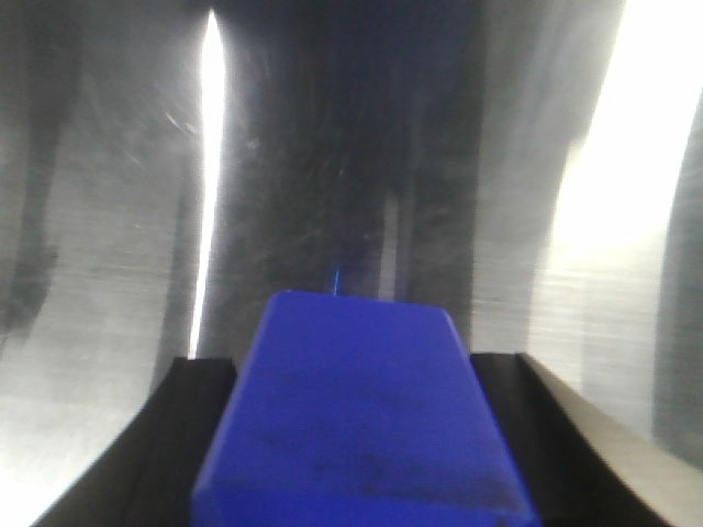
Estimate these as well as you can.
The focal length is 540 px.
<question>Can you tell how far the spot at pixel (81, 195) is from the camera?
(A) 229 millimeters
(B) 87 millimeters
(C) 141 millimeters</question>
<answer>(A)</answer>
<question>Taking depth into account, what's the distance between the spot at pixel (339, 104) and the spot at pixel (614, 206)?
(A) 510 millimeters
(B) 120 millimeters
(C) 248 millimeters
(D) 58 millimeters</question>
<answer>(B)</answer>
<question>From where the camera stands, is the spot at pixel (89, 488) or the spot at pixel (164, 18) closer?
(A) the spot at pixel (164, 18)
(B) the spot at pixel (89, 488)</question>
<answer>(B)</answer>
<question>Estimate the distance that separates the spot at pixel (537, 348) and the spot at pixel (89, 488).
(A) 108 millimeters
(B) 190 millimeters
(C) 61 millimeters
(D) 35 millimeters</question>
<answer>(B)</answer>
